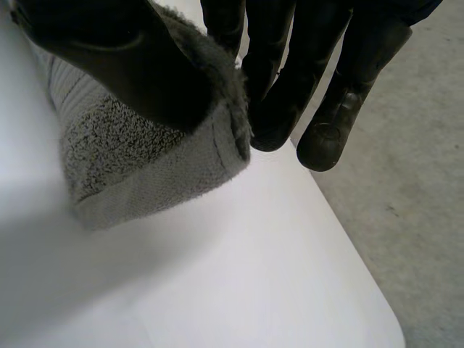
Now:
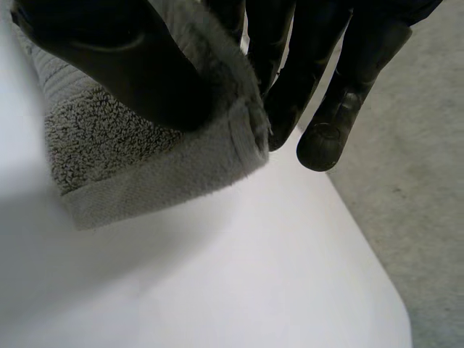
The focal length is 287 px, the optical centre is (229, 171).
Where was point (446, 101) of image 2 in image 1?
[436, 123]
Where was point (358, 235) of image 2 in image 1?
[352, 252]
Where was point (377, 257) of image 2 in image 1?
[371, 275]
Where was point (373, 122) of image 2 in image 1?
[365, 142]
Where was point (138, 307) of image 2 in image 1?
[127, 333]
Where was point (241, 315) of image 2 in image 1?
[229, 339]
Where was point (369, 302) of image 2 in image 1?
[362, 322]
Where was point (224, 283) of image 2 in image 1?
[213, 307]
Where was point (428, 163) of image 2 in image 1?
[419, 182]
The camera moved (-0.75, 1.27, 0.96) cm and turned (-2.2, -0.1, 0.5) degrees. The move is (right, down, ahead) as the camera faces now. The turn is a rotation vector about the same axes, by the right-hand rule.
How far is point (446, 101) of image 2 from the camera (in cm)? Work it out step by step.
Same point in image 1: (436, 123)
Lens distortion: small
Corrected for the turn = (436, 123) rotated by (2.2, 0.1, -0.5) degrees = (438, 110)
Disparity in y = 110 - 101 = 9 px, too small to triangulate
Depth by eye ≈ 51.7 cm
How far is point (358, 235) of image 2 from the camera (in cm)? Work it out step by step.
Same point in image 1: (352, 252)
Lens distortion: small
Corrected for the turn = (352, 252) rotated by (2.2, 0.1, -0.5) degrees = (352, 239)
Disparity in x = 352 - 358 = -6 px, too small to triangulate
Depth by eye ≈ 59.7 cm
